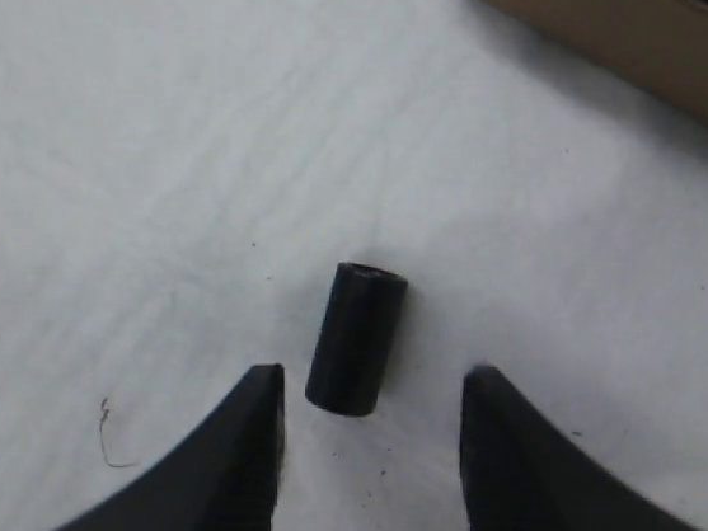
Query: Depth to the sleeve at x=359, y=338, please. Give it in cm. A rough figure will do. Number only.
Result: 15
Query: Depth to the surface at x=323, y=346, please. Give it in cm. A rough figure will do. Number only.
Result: 15
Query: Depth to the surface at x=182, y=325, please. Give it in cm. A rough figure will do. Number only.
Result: 17
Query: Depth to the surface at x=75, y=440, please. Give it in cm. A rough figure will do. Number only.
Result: 18
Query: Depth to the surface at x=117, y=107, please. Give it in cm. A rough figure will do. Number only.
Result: 17
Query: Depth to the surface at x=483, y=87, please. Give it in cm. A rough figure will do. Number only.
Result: 16
